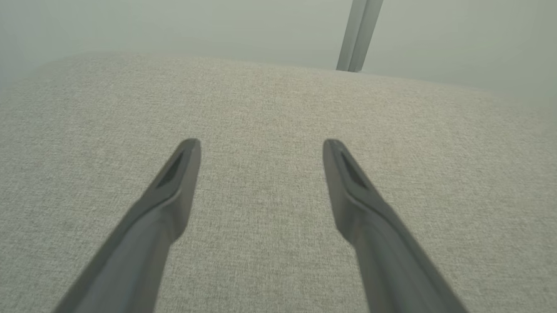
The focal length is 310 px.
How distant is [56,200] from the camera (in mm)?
210

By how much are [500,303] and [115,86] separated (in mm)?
401

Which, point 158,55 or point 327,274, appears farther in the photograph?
point 158,55

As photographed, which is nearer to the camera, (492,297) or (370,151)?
(492,297)

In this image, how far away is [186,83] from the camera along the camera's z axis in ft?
1.19

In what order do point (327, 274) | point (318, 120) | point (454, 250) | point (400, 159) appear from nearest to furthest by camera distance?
1. point (327, 274)
2. point (454, 250)
3. point (400, 159)
4. point (318, 120)

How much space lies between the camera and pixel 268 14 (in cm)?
69.3

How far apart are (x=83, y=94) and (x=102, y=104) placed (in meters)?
0.04

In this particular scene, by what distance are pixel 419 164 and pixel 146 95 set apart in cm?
29.0

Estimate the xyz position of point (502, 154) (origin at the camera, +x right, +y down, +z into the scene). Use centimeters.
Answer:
(22.5, -0.3, 32.0)

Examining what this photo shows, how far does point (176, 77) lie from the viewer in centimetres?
37.3

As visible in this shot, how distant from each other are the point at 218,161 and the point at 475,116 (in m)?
0.32

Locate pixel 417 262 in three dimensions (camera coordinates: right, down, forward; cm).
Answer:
(2.9, 2.2, 6.8)

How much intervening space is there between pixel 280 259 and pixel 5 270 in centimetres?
17.0

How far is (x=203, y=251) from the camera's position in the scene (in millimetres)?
199

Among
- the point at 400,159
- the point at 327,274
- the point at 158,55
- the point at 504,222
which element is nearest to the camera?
the point at 327,274

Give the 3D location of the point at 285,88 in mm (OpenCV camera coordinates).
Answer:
(9, -86, 381)

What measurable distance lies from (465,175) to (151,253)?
0.29 m

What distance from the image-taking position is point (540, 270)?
0.22 m

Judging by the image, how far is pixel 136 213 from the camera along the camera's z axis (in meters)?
0.07

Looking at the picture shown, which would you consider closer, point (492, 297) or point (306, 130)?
point (492, 297)

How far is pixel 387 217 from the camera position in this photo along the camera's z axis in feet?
0.25

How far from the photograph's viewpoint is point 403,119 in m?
0.35
